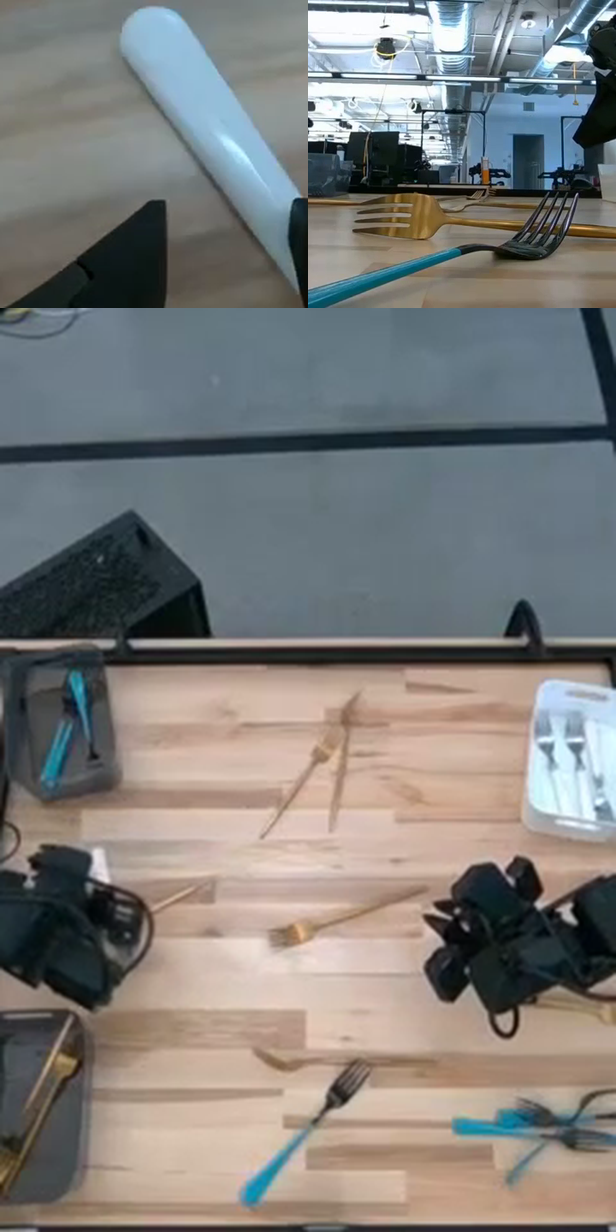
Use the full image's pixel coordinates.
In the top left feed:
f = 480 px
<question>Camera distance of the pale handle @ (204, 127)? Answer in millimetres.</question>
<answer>That's 113 millimetres.</answer>
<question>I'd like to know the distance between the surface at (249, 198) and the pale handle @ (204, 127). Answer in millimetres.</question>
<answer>Looks like 20 millimetres.</answer>
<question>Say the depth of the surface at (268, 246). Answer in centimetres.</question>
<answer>Estimated at 11.0 centimetres.</answer>
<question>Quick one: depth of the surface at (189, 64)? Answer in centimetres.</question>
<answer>Approximately 11.6 centimetres.</answer>
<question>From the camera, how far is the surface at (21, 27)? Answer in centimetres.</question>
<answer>The surface at (21, 27) sits about 12.9 centimetres away.</answer>
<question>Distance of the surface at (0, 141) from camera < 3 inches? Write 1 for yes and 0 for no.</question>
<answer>0</answer>
